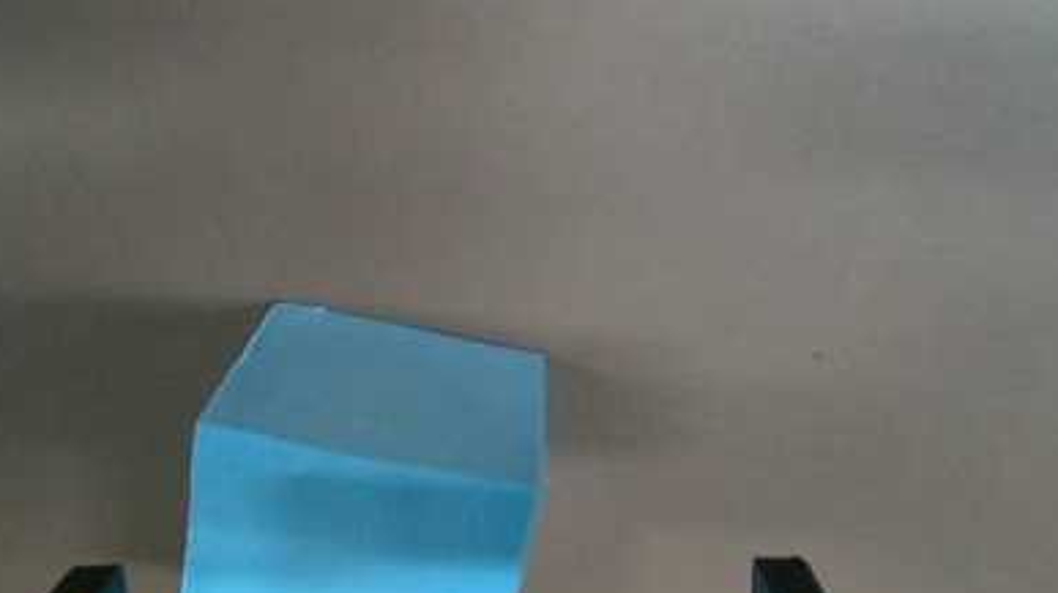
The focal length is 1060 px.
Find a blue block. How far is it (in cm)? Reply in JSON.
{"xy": [370, 452], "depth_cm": 17.9}
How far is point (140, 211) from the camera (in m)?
0.23
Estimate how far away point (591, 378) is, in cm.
24.2
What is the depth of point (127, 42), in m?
0.23
